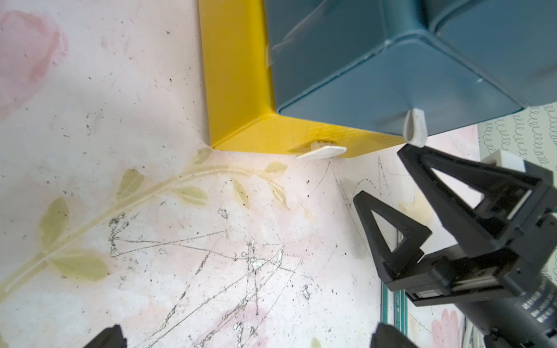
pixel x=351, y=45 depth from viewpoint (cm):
11
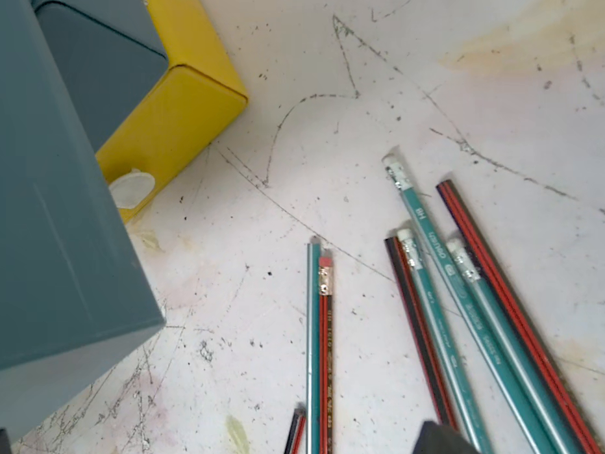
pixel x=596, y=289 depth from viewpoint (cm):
20
